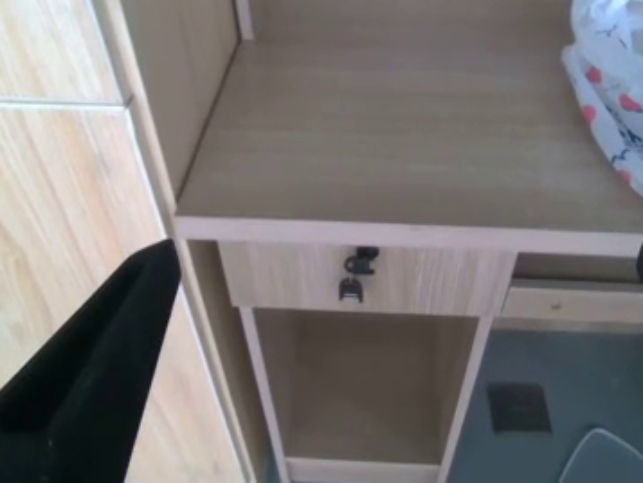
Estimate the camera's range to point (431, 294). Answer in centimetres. Seen from the camera, point (431, 294) lies at a depth of 61.6 cm.
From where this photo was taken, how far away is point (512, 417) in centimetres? In camera coordinates, point (512, 417) has a depth of 112.0 cm.
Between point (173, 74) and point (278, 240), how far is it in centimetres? The Euclidean distance from point (278, 240) to point (173, 74) measures 17.4 cm.
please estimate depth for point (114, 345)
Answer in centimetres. The estimated depth of point (114, 345) from the camera is 9.8 cm.
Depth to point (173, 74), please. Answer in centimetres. Point (173, 74) sits 54.5 cm from the camera.
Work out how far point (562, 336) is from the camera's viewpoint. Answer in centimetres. The camera sees point (562, 336) at a depth of 123.2 cm.
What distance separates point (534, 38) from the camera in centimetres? From where the picture was taken, point (534, 38) is about 75.9 cm away.
